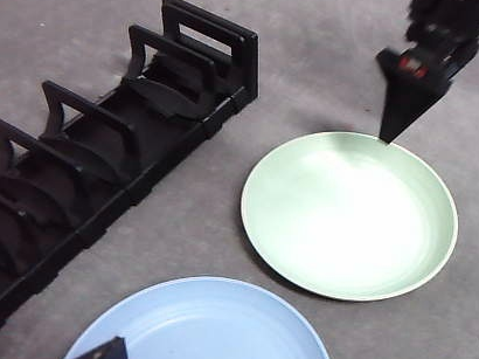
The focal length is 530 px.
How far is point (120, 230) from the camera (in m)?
0.483
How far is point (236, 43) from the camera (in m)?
0.545
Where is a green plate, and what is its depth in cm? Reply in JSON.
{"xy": [346, 212], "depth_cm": 51.2}
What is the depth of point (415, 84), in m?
0.479
